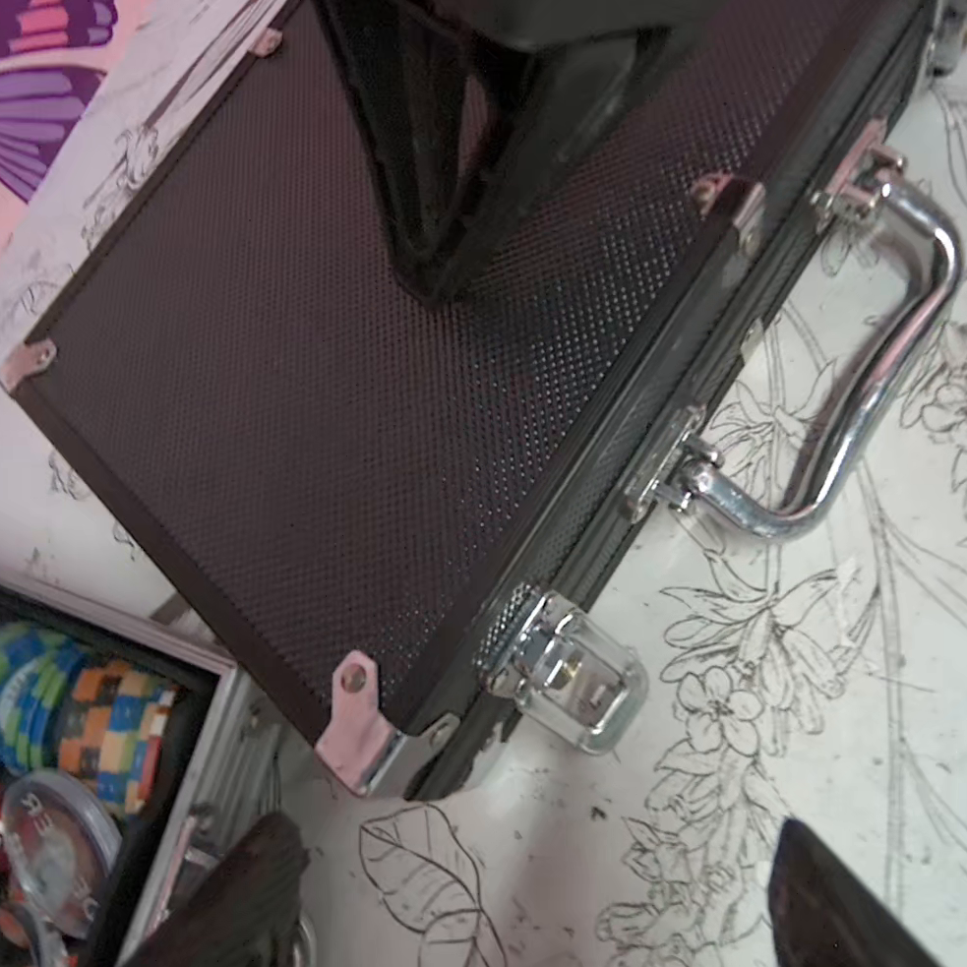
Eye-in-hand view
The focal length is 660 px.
<question>Give me the depth of the latch at (562,680). In centimetres, please. A rough figure will do. Spell it out.</question>
<answer>Sixteen centimetres</answer>
<question>Quick one: is the latch at (562,680) under 1.4 centimetres wide? True or false?</question>
<answer>False</answer>
<question>Depth of the medium black metal-trimmed case at (286,434) from the viewer (centimetres)? A rough figure will do. Spell it out.</question>
<answer>Eighteen centimetres</answer>
<question>Compute the depth of the chrome handle at (878,362) in camera coordinates. In centimetres, please. A rough figure will do. Spell it out.</question>
<answer>Nineteen centimetres</answer>
